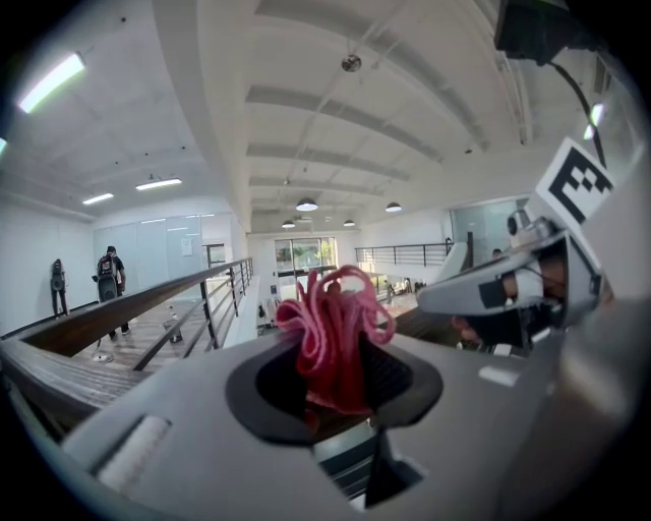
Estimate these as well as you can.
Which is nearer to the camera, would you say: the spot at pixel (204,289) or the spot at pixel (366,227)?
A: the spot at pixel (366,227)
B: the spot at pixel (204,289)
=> B
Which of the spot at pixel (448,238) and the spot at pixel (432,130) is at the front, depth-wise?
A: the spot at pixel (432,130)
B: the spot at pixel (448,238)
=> A
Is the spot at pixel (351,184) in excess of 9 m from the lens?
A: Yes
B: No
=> B
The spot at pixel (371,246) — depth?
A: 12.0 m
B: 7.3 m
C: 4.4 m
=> B
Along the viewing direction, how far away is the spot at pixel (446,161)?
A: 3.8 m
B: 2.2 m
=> A
